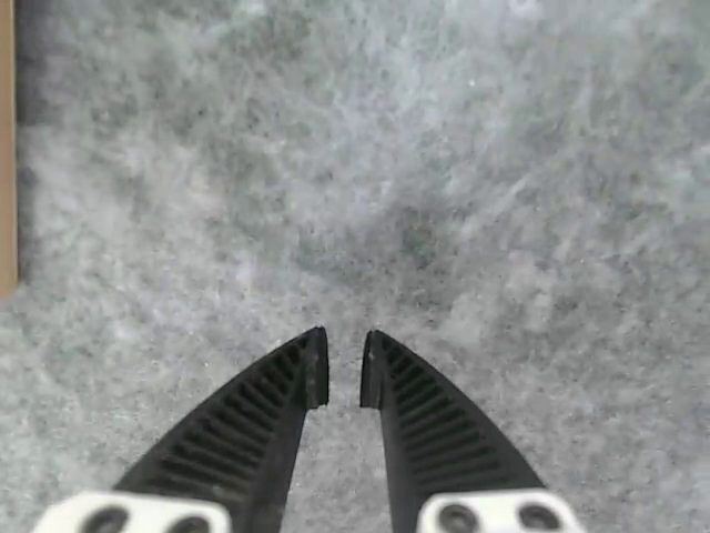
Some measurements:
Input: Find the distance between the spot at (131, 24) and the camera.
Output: Roughly 0.112 m.
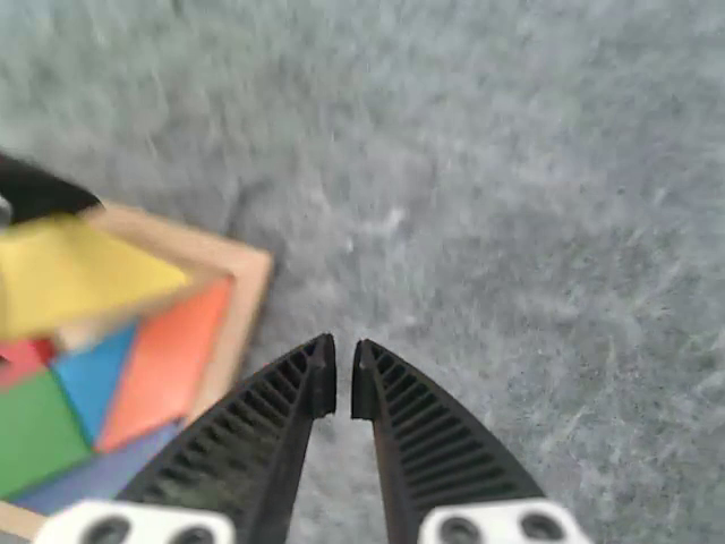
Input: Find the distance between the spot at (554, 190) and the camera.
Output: Roughly 0.192 m.
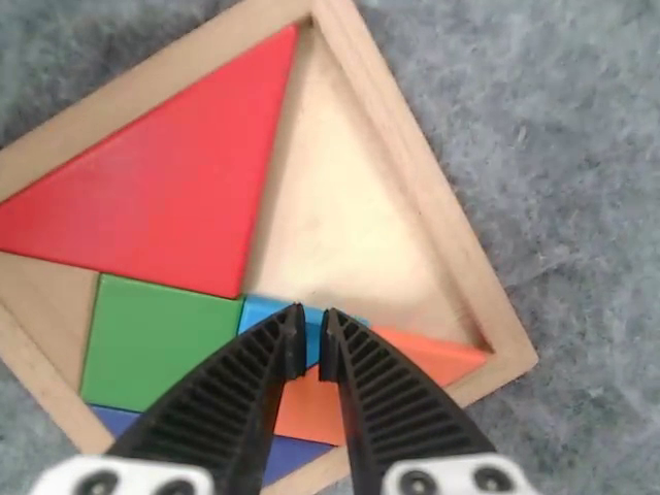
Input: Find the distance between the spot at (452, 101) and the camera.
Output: Roughly 0.126 m.
